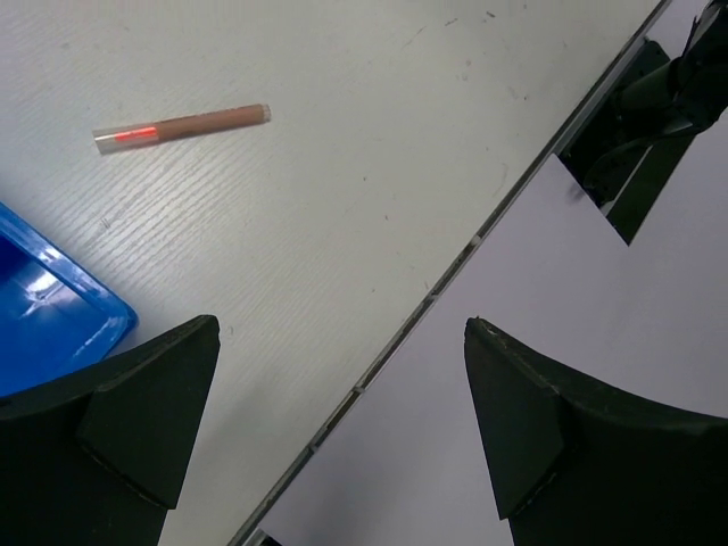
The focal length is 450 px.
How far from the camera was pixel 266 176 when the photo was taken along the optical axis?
32.9cm

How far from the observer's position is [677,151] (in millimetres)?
488

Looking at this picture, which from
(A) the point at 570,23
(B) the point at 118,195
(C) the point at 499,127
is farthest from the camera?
(A) the point at 570,23

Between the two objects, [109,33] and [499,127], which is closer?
[109,33]

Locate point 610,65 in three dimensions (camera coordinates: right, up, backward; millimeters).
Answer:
(269, 224, -467)

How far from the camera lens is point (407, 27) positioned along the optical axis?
38.4 centimetres

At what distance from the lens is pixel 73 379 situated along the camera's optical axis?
0.091m

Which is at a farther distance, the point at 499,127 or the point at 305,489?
the point at 499,127

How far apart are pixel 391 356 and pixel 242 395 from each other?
0.376 ft

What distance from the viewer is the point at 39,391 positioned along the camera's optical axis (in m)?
0.083

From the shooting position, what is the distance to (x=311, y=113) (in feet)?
1.133

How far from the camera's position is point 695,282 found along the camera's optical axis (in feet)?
1.561

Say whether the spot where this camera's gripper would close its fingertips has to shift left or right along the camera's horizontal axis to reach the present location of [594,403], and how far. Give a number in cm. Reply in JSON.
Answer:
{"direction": "right", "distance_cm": 4.7}

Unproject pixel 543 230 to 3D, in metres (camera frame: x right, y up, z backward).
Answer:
(0.172, 0.043, -0.409)

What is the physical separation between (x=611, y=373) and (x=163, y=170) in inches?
16.76

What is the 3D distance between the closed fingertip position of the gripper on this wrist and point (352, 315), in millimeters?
191

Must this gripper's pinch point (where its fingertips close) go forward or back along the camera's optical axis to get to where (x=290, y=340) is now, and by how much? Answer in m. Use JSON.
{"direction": "forward", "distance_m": 0.173}

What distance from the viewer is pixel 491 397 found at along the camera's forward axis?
120 mm

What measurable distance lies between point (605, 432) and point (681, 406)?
19.60 inches

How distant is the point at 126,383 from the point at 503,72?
43.0 cm

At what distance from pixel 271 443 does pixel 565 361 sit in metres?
0.269

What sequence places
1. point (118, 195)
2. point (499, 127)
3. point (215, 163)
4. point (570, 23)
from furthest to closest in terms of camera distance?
1. point (570, 23)
2. point (499, 127)
3. point (215, 163)
4. point (118, 195)

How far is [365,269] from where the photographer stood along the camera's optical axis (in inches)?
13.68

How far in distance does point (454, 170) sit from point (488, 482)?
0.861 feet

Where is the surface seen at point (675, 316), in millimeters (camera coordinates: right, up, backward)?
(332, -41, -459)

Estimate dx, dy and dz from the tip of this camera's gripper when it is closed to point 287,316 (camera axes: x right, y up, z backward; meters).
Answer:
(-0.044, -0.012, -0.174)

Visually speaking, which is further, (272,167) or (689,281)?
(689,281)
